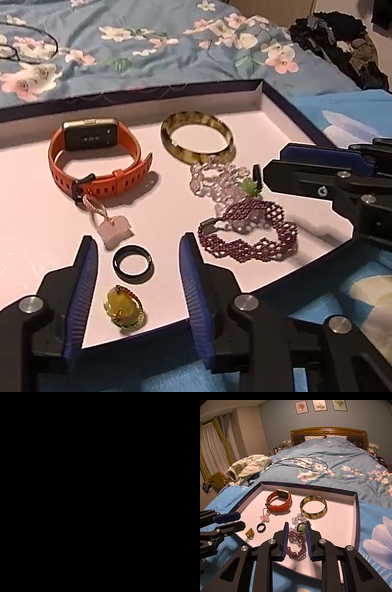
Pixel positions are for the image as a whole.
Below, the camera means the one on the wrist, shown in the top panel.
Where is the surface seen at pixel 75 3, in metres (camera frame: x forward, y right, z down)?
(0.859, -0.379, -0.638)

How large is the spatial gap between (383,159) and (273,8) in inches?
88.58

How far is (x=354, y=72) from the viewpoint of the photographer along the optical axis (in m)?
1.336

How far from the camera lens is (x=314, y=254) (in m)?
0.211

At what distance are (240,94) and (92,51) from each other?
0.469m

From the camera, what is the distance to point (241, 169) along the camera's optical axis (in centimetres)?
23.1

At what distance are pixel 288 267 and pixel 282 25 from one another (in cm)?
221.0

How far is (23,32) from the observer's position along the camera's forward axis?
61.4 centimetres

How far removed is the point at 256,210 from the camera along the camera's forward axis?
0.215 m

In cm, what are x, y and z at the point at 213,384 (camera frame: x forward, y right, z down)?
(14.3, 1.3, 9.6)

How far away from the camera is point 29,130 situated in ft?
0.725

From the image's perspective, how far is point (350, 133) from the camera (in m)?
0.337

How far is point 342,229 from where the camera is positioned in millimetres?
232

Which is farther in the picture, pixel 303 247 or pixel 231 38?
pixel 231 38

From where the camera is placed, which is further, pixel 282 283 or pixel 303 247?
pixel 303 247

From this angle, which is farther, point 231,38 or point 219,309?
point 231,38

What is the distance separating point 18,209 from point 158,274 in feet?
0.328
